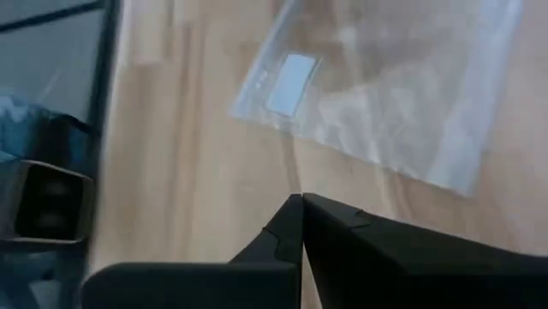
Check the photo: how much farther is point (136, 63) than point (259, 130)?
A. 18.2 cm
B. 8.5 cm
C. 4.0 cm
C.
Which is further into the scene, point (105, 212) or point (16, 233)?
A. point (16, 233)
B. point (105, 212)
B.
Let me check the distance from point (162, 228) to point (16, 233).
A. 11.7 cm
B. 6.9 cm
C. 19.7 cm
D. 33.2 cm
B.
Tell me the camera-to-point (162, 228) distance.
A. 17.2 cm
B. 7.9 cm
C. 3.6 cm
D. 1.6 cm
A.
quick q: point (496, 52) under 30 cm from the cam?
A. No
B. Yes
B.
